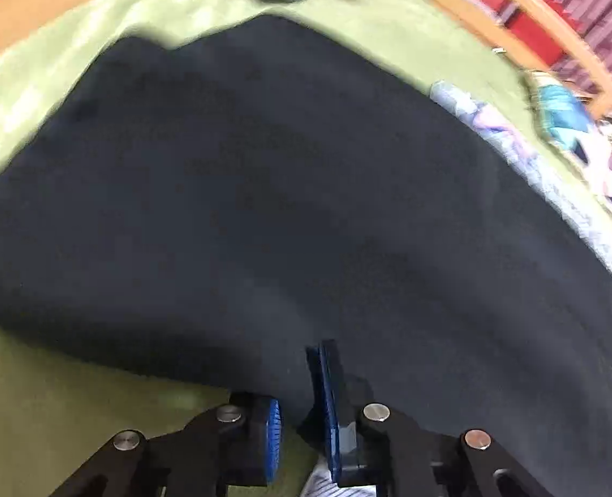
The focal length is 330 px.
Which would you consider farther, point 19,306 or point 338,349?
point 338,349

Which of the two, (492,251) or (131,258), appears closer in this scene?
(131,258)

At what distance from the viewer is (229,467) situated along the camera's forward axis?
64 millimetres

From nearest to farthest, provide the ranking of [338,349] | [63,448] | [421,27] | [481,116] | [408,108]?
[63,448] < [338,349] < [408,108] < [481,116] < [421,27]

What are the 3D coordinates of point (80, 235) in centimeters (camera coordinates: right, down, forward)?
(-7.8, -0.6, 9.5)

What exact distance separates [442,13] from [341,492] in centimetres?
92.3

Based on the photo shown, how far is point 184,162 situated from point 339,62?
168mm

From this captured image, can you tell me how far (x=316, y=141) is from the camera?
0.171 meters

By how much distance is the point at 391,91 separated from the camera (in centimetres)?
23.7

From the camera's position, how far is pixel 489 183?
228mm

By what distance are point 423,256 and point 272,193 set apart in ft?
0.268

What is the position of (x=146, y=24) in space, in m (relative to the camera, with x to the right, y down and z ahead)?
(-0.118, -0.171, 0.186)

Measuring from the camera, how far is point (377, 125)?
0.664ft

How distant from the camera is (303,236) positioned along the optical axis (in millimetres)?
137

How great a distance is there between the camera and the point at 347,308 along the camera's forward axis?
130 mm

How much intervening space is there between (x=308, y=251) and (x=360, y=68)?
0.186 metres

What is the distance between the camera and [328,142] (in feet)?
0.573
